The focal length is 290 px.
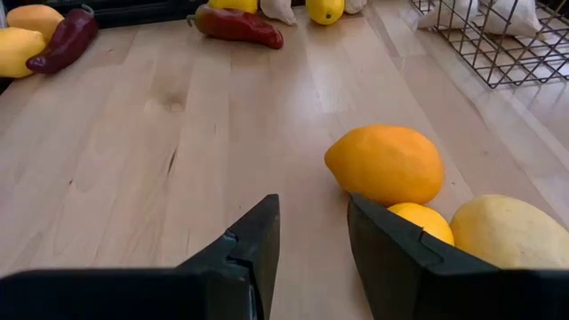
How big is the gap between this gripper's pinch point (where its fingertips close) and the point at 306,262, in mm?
97

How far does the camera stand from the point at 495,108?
0.272m

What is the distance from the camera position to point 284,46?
37.0 cm

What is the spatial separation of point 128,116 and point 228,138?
118 millimetres

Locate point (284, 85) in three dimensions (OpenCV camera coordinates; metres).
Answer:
(0.001, -0.081, 0.318)

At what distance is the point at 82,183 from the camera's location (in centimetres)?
24.8

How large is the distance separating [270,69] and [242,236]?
0.296 m

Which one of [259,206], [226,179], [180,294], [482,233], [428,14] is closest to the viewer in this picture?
[180,294]

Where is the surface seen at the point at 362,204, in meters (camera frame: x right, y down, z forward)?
(0.025, 0.014, 0.093)

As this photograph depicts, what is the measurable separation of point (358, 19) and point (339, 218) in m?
0.316

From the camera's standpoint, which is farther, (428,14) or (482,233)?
(428,14)

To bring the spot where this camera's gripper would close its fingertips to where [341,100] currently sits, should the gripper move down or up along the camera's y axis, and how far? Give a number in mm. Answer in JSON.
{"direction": "up", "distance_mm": 79}

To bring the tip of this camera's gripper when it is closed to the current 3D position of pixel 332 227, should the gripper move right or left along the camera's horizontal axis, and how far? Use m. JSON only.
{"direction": "right", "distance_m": 0.025}

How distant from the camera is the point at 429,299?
0.055 metres

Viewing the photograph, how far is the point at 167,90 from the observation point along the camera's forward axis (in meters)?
0.327

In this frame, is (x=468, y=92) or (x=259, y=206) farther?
(x=468, y=92)

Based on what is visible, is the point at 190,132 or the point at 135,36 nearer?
the point at 190,132

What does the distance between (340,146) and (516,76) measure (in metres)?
0.241

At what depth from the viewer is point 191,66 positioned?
356 millimetres

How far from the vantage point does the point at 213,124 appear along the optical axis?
0.285 metres

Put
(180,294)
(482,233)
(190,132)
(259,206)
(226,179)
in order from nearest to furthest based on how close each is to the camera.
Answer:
(180,294) < (259,206) < (482,233) < (226,179) < (190,132)

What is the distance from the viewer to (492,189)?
0.711 ft

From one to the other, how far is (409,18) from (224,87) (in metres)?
0.276

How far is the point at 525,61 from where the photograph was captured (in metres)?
0.315

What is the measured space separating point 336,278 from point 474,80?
0.849 ft

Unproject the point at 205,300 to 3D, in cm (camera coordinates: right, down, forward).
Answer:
(-1.0, 1.8, 3.6)

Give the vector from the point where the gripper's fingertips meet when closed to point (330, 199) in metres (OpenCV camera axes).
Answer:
(0.025, 0.012, 0.112)
